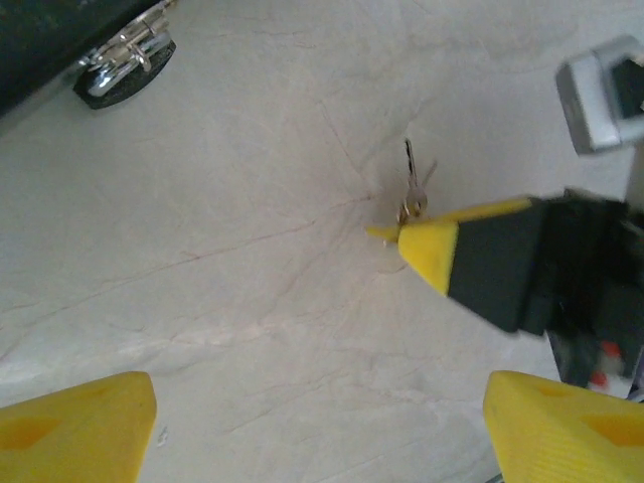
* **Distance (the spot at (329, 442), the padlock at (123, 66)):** 9.3 in
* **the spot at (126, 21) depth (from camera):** 2.8 in
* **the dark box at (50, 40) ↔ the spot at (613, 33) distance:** 14.7 in
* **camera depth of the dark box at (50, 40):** 2.6 in
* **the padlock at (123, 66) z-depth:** 3.8 in
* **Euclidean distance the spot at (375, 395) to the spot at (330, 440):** 1.6 in
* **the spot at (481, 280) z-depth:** 6.9 in
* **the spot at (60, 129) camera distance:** 5.4 in
